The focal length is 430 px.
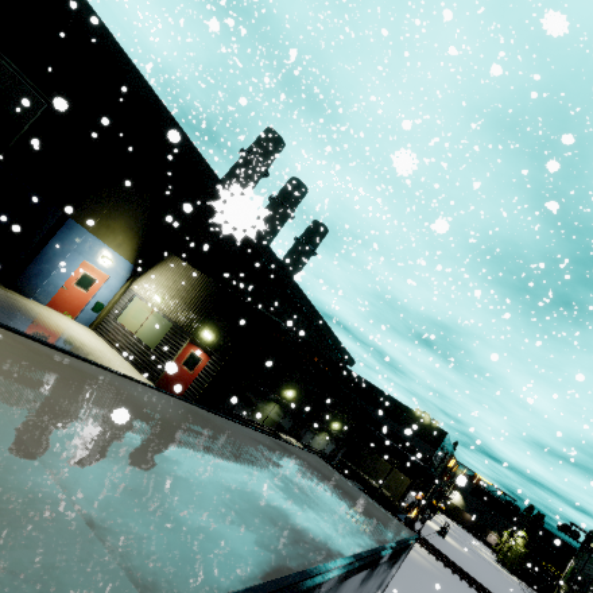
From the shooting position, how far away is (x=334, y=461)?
29.5 meters

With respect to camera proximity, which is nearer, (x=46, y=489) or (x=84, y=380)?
(x=46, y=489)

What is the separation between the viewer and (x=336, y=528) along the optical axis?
13.4ft

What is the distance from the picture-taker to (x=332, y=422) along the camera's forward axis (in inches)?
1037

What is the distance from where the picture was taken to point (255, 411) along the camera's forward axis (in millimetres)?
19092

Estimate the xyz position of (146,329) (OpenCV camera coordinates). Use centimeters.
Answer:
(-662, 159, 1961)

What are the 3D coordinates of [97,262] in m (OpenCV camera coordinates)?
(-8.53, -1.34, 19.57)

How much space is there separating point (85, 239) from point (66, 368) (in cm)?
1710

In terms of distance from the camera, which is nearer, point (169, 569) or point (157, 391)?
point (169, 569)

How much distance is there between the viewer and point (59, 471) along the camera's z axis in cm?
188

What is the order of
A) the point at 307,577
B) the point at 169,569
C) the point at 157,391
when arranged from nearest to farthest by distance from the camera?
the point at 169,569 → the point at 307,577 → the point at 157,391

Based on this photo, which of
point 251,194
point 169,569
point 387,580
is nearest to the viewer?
point 251,194

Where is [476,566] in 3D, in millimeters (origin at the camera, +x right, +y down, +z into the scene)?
(24127, 36286, 52693)

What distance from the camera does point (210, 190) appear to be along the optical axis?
21.5 metres

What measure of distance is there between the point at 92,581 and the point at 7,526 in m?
0.32

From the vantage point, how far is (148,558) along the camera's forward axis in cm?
166

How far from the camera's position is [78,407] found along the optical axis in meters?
2.75

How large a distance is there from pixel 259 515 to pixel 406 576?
2557cm

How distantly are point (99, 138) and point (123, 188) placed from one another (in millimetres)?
1938

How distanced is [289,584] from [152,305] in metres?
18.9

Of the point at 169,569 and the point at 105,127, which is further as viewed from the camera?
the point at 105,127

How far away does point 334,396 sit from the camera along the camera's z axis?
24840mm

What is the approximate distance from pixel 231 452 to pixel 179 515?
211 centimetres
